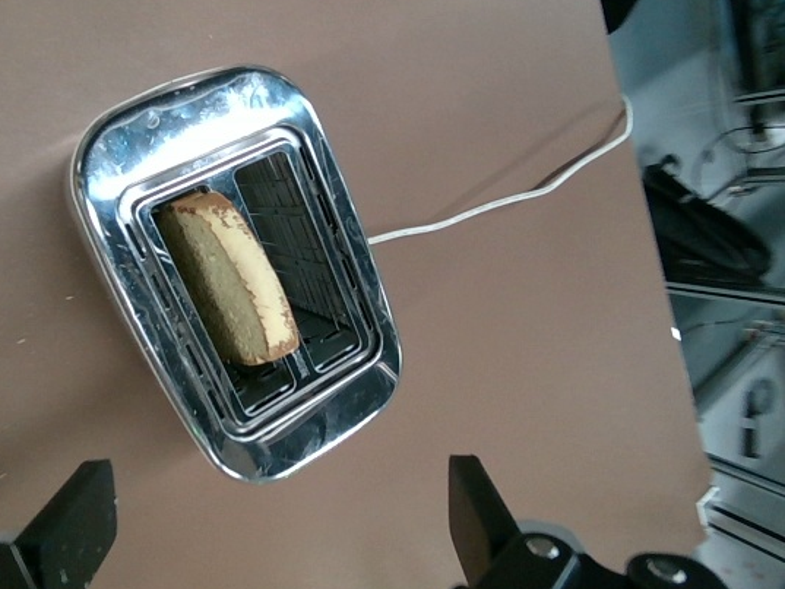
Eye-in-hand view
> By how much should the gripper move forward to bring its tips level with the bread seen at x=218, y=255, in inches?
Around 5.9 inches forward.
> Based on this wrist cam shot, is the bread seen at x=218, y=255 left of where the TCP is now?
yes
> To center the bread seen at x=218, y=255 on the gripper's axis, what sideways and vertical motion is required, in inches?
You'd move 1.7 inches left and 1.8 inches up.
